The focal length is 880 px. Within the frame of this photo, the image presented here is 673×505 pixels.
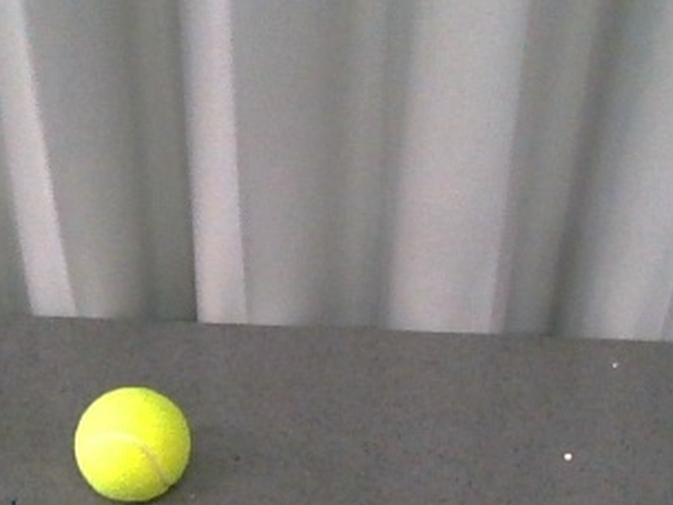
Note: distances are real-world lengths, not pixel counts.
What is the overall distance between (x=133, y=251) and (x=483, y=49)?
312mm

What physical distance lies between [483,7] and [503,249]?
0.594ft

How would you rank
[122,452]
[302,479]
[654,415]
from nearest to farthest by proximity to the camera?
1. [122,452]
2. [302,479]
3. [654,415]

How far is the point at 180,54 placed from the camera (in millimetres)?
637

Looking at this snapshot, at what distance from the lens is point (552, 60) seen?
25.30 inches

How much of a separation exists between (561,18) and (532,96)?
5.4cm

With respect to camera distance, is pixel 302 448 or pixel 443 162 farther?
pixel 443 162

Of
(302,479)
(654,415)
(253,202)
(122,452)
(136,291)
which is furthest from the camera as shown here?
(136,291)

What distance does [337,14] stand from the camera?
63.0 centimetres

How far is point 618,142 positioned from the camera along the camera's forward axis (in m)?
0.673

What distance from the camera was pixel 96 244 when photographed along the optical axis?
0.694m

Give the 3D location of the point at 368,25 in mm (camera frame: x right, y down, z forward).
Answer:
(22, -157, 636)

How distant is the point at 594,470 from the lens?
559 mm

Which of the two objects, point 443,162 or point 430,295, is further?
point 430,295

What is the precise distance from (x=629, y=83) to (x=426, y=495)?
335mm

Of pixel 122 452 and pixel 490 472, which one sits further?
pixel 490 472

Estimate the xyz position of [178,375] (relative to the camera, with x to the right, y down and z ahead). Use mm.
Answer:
(-117, 91, 643)

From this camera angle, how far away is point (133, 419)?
0.493 meters

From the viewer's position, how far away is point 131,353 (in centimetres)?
67.0

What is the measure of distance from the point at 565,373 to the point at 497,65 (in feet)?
0.763

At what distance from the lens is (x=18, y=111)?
640 millimetres

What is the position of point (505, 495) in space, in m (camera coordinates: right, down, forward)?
(0.104, 0.149, 0.531)

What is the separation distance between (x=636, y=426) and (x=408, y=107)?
276mm
